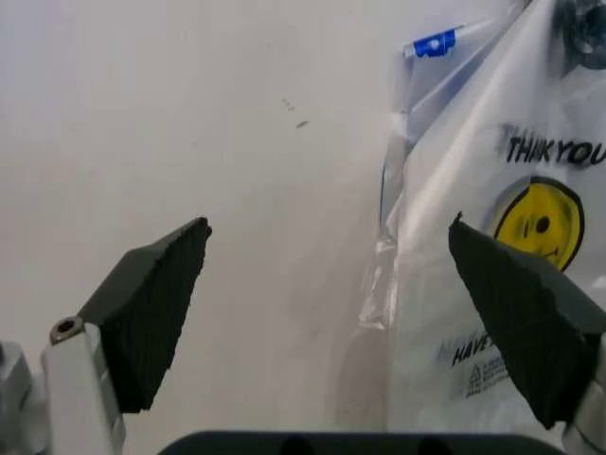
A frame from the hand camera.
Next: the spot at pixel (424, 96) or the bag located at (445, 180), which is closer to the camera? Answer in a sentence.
That would be the bag located at (445, 180).
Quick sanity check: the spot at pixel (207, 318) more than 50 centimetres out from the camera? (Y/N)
N
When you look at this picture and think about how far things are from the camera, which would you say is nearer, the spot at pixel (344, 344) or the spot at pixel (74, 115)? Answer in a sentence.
The spot at pixel (74, 115) is in front.
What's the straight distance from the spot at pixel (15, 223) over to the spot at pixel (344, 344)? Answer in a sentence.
It comes to 36 centimetres.
